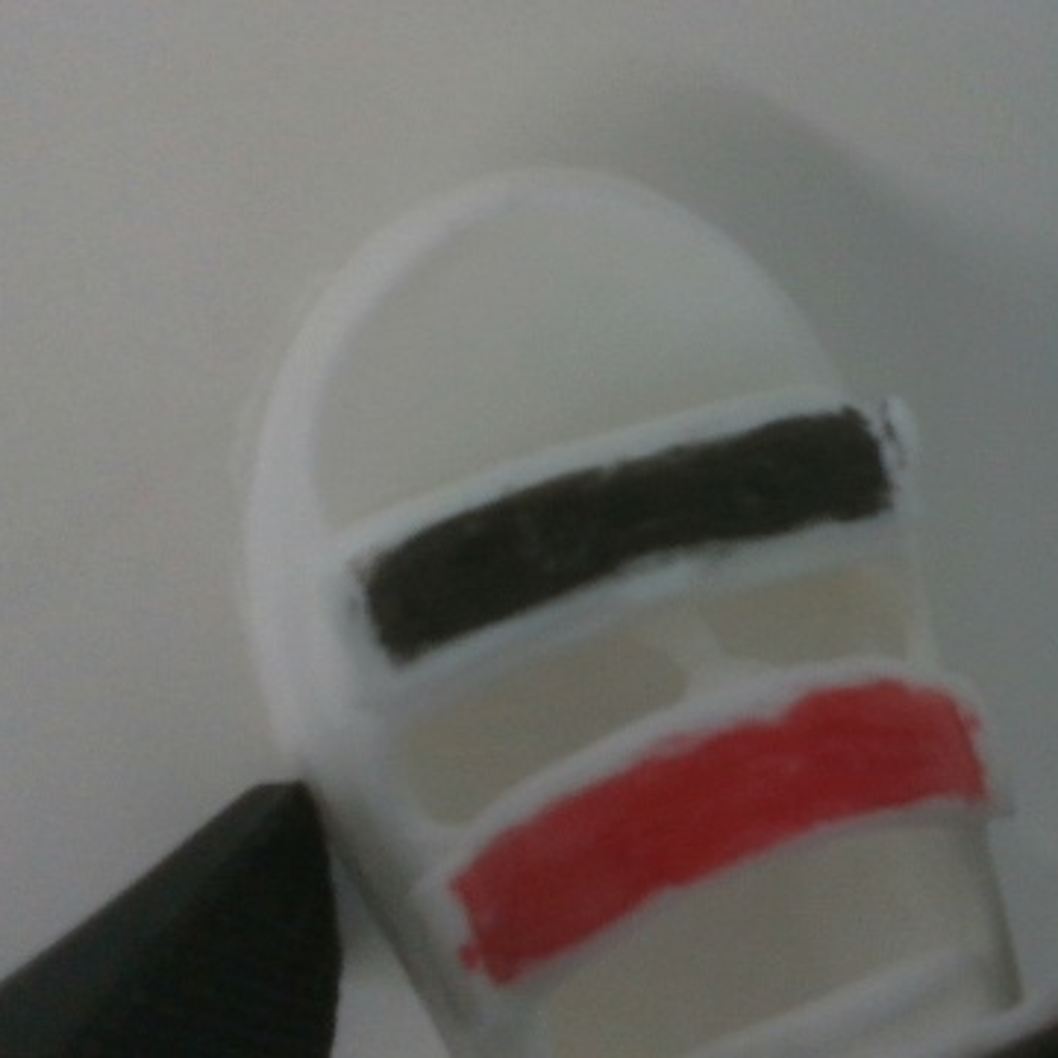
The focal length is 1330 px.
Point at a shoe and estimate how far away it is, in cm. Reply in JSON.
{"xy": [633, 677], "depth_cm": 10.0}
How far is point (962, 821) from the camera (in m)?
0.14
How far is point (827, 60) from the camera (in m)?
0.13
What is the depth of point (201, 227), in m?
0.12
